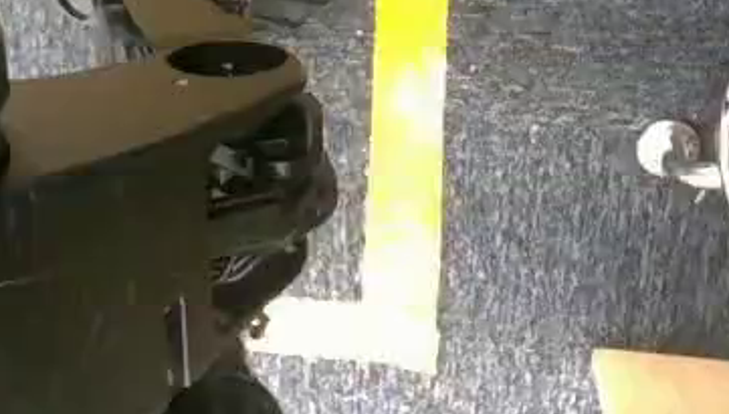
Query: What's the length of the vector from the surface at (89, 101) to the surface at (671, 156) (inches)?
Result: 14.7in.
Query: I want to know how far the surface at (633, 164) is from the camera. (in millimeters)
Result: 528mm.
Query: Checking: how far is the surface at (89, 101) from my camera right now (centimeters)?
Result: 22.9cm.
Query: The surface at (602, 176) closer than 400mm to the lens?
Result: No.
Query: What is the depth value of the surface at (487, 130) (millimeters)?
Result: 527mm.
